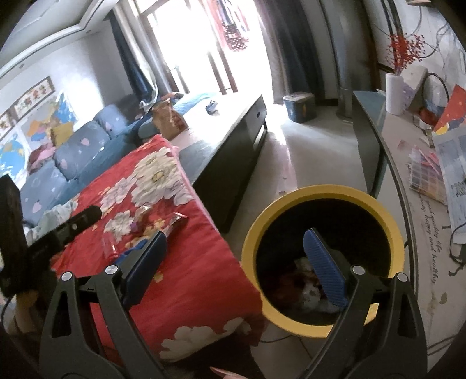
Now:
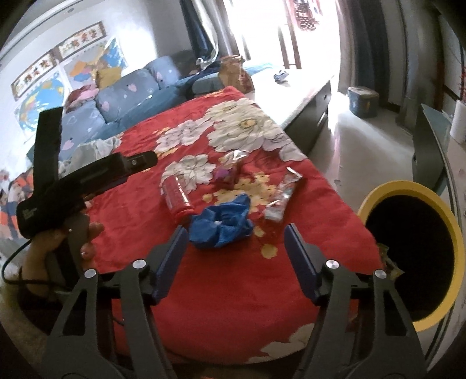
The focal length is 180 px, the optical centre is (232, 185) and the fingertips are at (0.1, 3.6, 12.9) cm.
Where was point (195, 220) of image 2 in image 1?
[116, 262]
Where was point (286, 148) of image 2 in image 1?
[178, 194]
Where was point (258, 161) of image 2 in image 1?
[160, 210]
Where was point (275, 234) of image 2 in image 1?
[162, 264]
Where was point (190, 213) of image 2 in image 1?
[115, 258]
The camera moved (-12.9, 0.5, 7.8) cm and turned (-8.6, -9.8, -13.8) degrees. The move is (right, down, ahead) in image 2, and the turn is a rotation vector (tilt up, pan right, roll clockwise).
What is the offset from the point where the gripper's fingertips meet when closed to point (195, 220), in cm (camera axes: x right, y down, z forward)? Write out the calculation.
In image 1: (116, 262)
Lens distortion: too large to triangulate
Depth by eye: about 20.3 cm
Right of the camera: about -4.4 cm
Down from the camera: about 4.0 cm
Offset = (right, down, depth) - fingertips = (-4.4, 4.0, 20.3) - (0.1, 3.6, 12.9) = (-4.5, 0.4, 7.4) cm
Between the fingers? no
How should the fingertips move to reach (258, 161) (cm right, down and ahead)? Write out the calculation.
In image 1: (160, 210)
Lens distortion: too large to triangulate
Depth by eye: about 28.3 cm
Right of the camera = (x - centre x) * depth / focal length = (258 - 232) * 28.3 / 180 = 4.1 cm
Down from the camera = (y - centre y) * depth / focal length = (161 - 185) * 28.3 / 180 = -3.8 cm
Offset = (right, down, depth) - fingertips = (4.1, -3.8, 28.3) - (0.1, 3.6, 12.9) = (4.0, -7.4, 15.4) cm
Between the fingers? no
